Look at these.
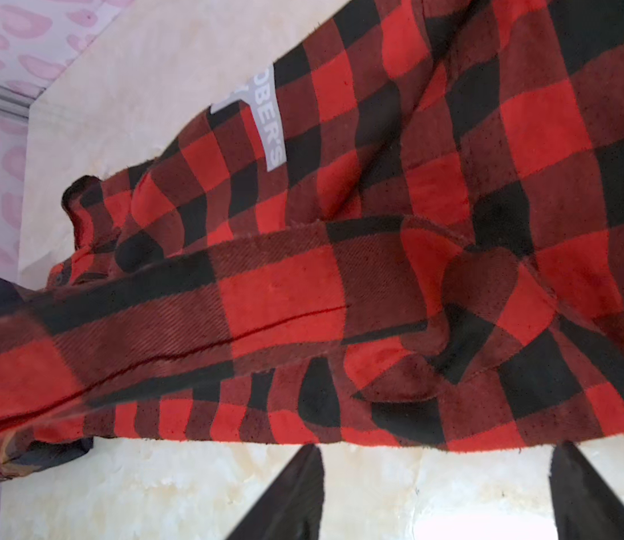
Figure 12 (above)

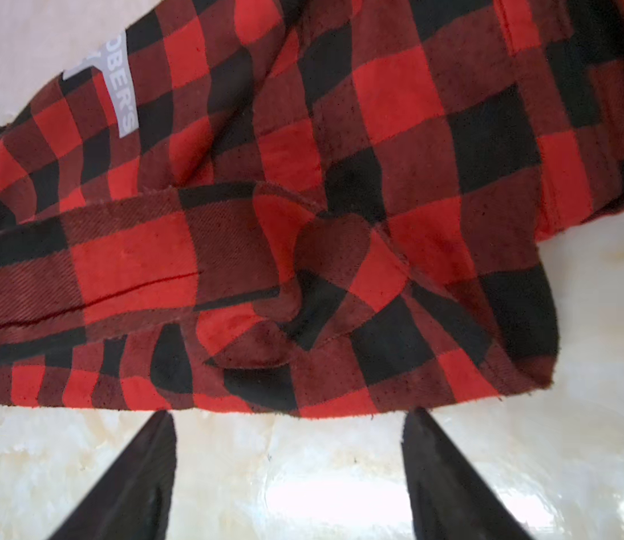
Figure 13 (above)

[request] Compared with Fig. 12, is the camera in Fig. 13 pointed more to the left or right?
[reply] right
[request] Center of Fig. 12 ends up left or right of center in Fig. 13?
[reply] left
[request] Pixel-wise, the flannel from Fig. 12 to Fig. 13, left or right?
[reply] left
